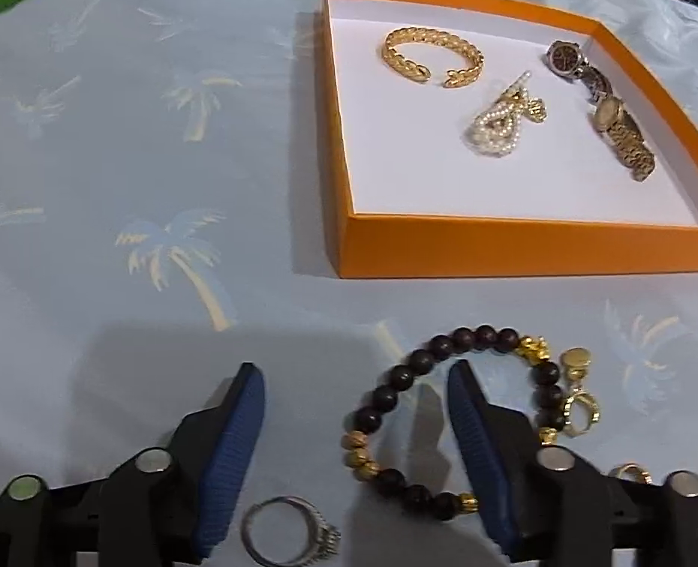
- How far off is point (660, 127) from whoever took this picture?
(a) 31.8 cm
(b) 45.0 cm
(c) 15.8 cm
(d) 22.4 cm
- (d)
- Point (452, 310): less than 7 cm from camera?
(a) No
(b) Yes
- (a)
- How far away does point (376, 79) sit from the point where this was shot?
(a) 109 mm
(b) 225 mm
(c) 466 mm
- (b)
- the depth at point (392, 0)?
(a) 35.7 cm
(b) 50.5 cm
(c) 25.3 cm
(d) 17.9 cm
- (c)
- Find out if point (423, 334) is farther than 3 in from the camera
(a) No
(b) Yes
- (b)
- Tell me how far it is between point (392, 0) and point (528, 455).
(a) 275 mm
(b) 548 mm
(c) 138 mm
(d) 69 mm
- (a)
